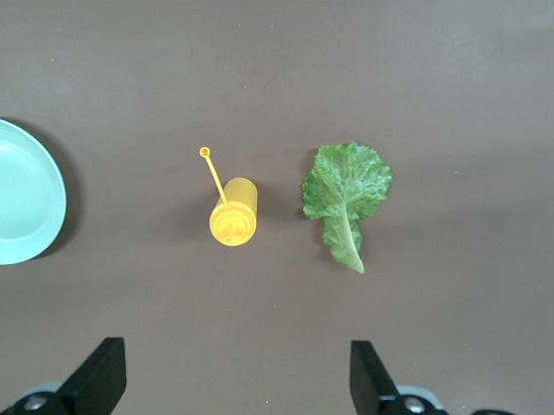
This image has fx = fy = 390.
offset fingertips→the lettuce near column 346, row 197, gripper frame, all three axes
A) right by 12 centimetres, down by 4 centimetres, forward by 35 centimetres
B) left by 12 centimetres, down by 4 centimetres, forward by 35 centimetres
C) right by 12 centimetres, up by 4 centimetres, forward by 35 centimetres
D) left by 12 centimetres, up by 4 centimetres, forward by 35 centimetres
C) right by 12 centimetres, up by 4 centimetres, forward by 35 centimetres

